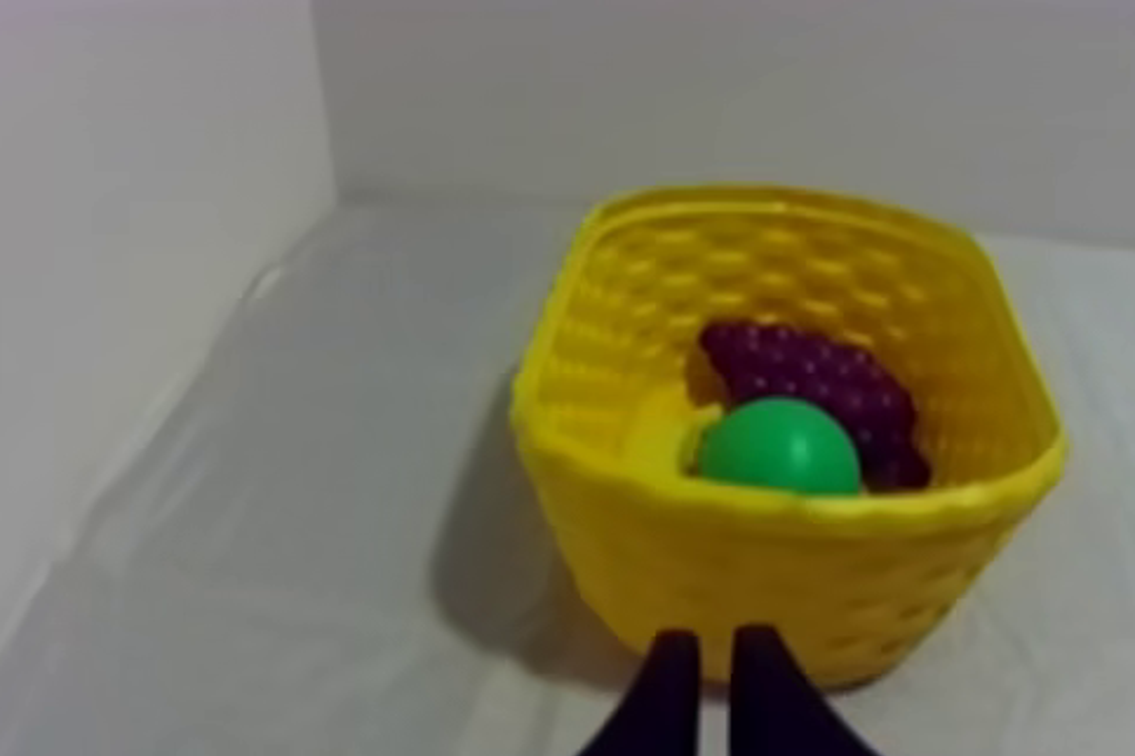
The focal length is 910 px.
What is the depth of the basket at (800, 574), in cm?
29.8
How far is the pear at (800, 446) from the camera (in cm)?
37.5
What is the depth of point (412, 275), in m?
0.600
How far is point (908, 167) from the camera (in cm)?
63.3
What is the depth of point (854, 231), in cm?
43.9
